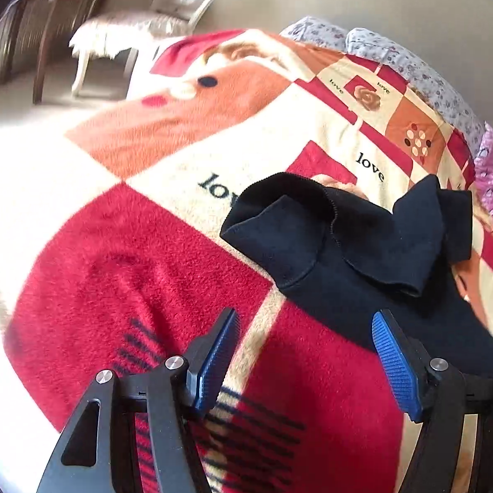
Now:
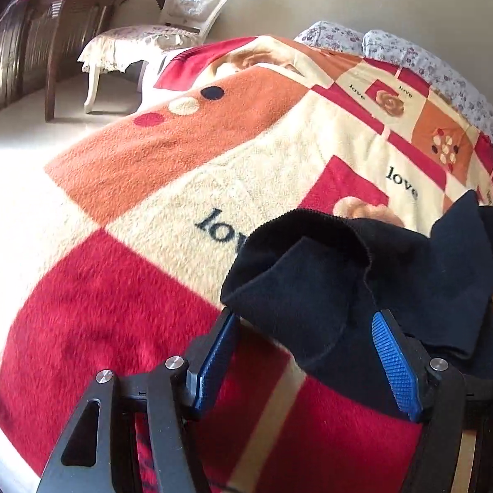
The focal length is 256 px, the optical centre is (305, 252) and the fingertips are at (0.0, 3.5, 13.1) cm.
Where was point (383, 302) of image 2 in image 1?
[347, 252]
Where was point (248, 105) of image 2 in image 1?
[238, 93]
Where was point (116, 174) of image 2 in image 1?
[131, 142]
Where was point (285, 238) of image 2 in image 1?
[269, 197]
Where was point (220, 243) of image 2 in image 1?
[218, 199]
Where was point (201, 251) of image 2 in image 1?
[203, 203]
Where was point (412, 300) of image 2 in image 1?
[372, 254]
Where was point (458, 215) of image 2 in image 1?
[417, 193]
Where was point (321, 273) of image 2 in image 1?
[297, 223]
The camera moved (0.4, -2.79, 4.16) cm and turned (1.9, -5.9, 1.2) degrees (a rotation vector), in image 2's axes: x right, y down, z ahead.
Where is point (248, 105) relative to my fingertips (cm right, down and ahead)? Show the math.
Same point in image 1: (238, 93)
Lens distortion: too large to triangulate
Estimated depth: about 27.0 cm
Right of the camera: about -7.0 cm
Down from the camera: about -17.9 cm
From the fingertips = (right, down, depth) - fingertips = (-7.0, -17.9, 27.0) - (0.0, 3.5, 13.1) = (-7.0, -21.4, 13.9) cm
Is that point where the fingertips would close? no
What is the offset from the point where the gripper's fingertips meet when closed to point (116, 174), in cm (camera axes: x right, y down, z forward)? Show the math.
Same point in image 1: (131, 142)
Lens distortion: noticeable, but triangulation still works here
With the camera's turn undone = (131, 142) rotated by (-1.9, 5.9, -1.2) degrees = (167, 161)
Shift in x = 167 - 116 = 51 px
Pixels from centre = 167 - 305 = -138 px
Depth = (focal length * move right - pixels from centre * move ahead) / shift = (256 * 0.4 - (-138) * 4.16) / 51 = (102.4 - (-574.08)) / 51 = 676.48 / 51 = 13.3 cm
Right of the camera: about -12.8 cm
Down from the camera: about -5.3 cm
From the fingertips = (right, down, depth) - fingertips = (-12.8, -5.3, 13.3) - (0.0, 3.5, 13.1) = (-12.8, -8.8, 0.2) cm
Is that point where the fingertips would close? no
